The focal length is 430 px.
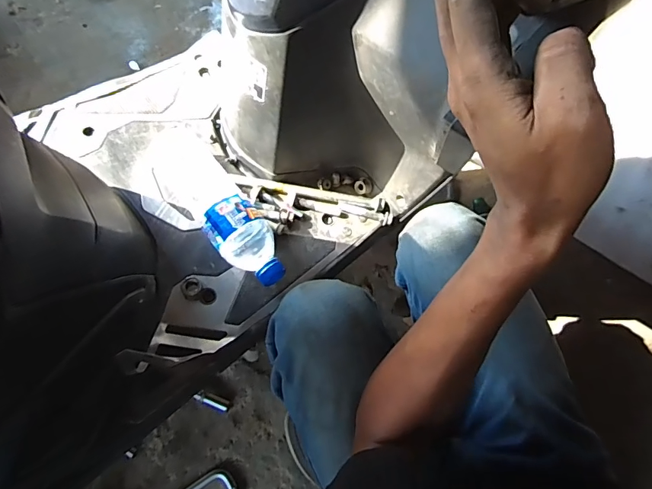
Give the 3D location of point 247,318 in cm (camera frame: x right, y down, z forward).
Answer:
(-9.3, 8.8, 50.9)

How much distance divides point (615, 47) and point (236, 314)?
1.311 metres

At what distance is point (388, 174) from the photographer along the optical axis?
54.7 cm

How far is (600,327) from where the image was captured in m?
0.829

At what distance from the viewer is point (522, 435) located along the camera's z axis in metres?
0.478

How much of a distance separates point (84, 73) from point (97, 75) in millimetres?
30

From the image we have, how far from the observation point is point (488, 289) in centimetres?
27.0

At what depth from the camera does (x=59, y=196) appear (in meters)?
0.383

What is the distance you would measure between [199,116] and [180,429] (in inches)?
21.91

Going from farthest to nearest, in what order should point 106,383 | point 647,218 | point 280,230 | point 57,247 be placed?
1. point 647,218
2. point 280,230
3. point 106,383
4. point 57,247

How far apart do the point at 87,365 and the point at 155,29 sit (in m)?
0.992

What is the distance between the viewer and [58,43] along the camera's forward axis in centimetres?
108.4

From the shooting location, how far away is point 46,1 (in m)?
1.128

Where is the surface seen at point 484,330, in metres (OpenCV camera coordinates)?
(0.108, 0.058, 0.289)

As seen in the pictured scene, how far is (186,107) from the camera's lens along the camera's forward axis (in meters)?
0.607

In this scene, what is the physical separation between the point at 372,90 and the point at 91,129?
1.306 ft

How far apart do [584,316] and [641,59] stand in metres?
0.828

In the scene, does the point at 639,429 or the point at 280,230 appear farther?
the point at 639,429

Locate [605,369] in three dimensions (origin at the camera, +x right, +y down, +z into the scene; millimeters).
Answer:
(517, 230, 787)

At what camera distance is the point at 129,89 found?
0.606m

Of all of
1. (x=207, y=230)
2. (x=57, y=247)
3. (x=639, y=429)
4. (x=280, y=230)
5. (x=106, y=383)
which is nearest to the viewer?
(x=57, y=247)

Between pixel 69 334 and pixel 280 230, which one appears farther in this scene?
pixel 280 230

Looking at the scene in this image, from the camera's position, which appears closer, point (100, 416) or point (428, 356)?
point (428, 356)
